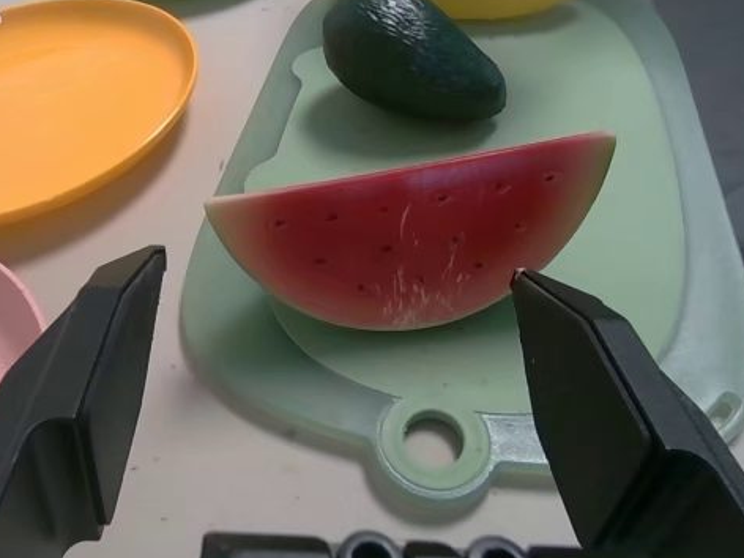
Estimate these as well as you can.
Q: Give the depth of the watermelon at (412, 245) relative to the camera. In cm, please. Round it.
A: 18 centimeters.
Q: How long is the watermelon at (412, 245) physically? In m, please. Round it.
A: 0.10 meters.
